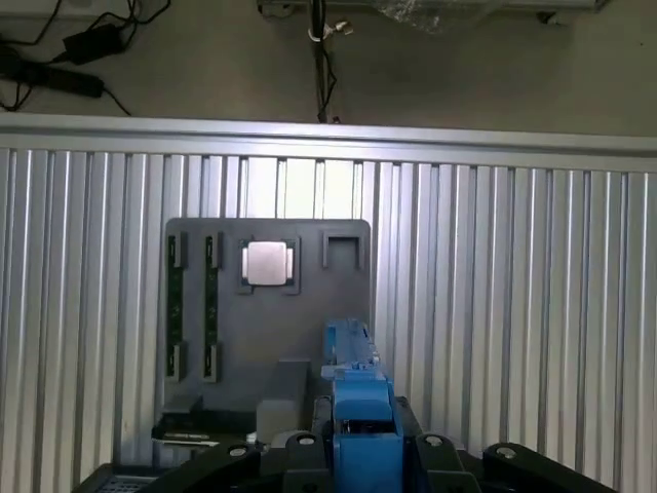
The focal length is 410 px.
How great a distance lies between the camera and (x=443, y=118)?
1264 millimetres

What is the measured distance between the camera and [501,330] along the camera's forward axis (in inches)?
16.21

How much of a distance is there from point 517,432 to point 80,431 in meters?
0.447

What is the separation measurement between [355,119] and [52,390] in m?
1.080

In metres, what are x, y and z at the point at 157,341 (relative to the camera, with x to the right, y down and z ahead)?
(-0.173, 0.092, 0.410)

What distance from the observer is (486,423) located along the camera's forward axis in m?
0.409

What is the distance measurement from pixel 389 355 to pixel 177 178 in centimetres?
28.2

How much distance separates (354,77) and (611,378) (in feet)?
3.644

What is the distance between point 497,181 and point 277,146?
0.230 m

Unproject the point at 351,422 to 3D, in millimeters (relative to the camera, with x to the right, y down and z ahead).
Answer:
(7, 53, 125)

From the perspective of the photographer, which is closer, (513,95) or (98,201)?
(98,201)

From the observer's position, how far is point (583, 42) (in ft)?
4.225

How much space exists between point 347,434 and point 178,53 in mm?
1412

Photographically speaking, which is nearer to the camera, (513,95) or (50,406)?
(50,406)

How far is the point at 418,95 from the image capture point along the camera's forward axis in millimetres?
1266

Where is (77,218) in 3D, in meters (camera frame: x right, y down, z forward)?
(-0.256, -0.034, 0.410)

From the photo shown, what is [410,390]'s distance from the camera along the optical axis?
0.409 metres

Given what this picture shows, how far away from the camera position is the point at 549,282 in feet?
1.359

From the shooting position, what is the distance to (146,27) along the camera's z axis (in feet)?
4.144

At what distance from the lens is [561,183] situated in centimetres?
41.8
